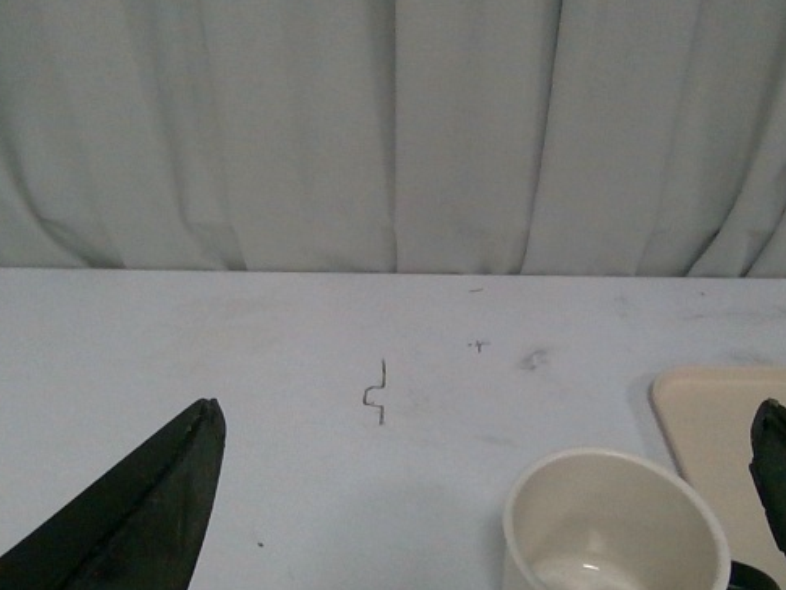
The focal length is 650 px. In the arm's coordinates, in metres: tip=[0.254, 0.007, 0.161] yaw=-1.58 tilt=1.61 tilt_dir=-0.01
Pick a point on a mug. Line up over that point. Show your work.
Mug: pixel (611, 560)
Spot straight below the gripper: below the picture
Offset right in the picture ~ 0.103 m
Offset up in the picture ~ 0.156 m
Picture right, in the arm's axes = (cos(yaw), sin(yaw)) = (cos(-1.58), sin(-1.58)) = (-0.009, -1.000)
Picture up, in the arm's axes = (-sin(yaw), cos(yaw)) = (1.000, -0.009)
Move = offset right * picture right + offset up * picture up = 0.103 * (-0.009, -1.000) + 0.156 * (1.000, -0.009) = (0.155, -0.104) m
New position = tip + move = (0.254, 0.007) + (0.155, -0.104) = (0.409, -0.097) m
Distance to move = sqrt(0.155**2 + (-0.104)**2) = 0.187 m
Already lined up (within 0.02 m)? 0.187 >= 0.02, so no
